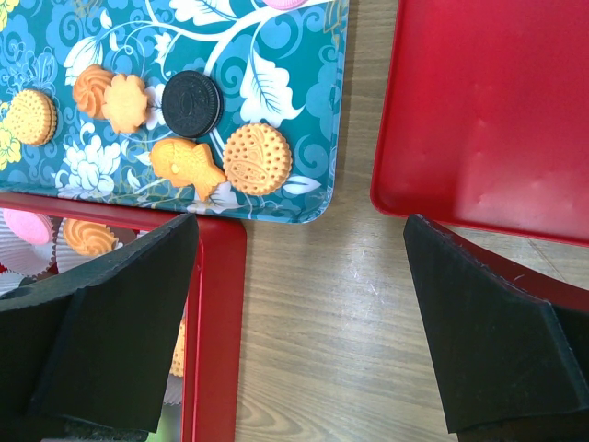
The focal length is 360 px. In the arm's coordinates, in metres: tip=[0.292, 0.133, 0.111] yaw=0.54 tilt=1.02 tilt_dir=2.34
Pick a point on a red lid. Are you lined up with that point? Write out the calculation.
Red lid: at (487, 110)
Spot straight below the gripper: (347, 261)
Gap right in the image ≈ 0.086 m
Gap up in the image ≈ 0.085 m
Image right, in the arm's axes = (cos(yaw), sin(yaw)) = (cos(0.54), sin(0.54)) = (0.858, 0.514)
Image up, in the arm's axes = (-sin(yaw), cos(yaw)) = (-0.514, 0.858)
Move = gap right · image right + gap up · image up = 0.086 · (0.858, 0.514) + 0.085 · (-0.514, 0.858) = (0.030, 0.117) m
Target = tip + move = (0.292, 0.133) + (0.030, 0.117) = (0.322, 0.250) m
Distance to move = √(0.030² + 0.117²) = 0.121 m
Lined up (within 0.02 m)? 0.121 ≥ 0.02, so no
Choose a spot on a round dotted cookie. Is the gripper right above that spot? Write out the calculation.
Round dotted cookie: at (256, 158)
Spot straight below the gripper: (347, 261)
Gap right in the image ≈ -0.054 m
Gap up in the image ≈ 0.068 m
Image right, in the arm's axes = (cos(yaw), sin(yaw)) = (cos(0.54), sin(0.54)) = (0.858, 0.514)
Image up, in the arm's axes = (-sin(yaw), cos(yaw)) = (-0.514, 0.858)
Move = gap right · image right + gap up · image up = -0.054 · (0.858, 0.514) + 0.068 · (-0.514, 0.858) = (-0.081, 0.031) m
Target = tip + move = (0.292, 0.133) + (-0.081, 0.031) = (0.211, 0.164) m
Distance to move = √((-0.081)² + 0.031²) = 0.087 m
Lined up (within 0.02 m)? 0.087 ≥ 0.02, so no
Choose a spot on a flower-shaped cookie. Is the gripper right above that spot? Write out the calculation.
Flower-shaped cookie: at (126, 101)
Spot straight below the gripper: (347, 261)
Gap right in the image ≈ -0.155 m
Gap up in the image ≈ 0.119 m
Image right, in the arm's axes = (cos(yaw), sin(yaw)) = (cos(0.54), sin(0.54)) = (0.858, 0.514)
Image up, in the arm's axes = (-sin(yaw), cos(yaw)) = (-0.514, 0.858)
Move = gap right · image right + gap up · image up = -0.155 · (0.858, 0.514) + 0.119 · (-0.514, 0.858) = (-0.194, 0.022) m
Target = tip + move = (0.292, 0.133) + (-0.194, 0.022) = (0.098, 0.155) m
Distance to move = √((-0.194)² + 0.022²) = 0.195 m
Lined up (within 0.02 m)? 0.195 ≥ 0.02, so no
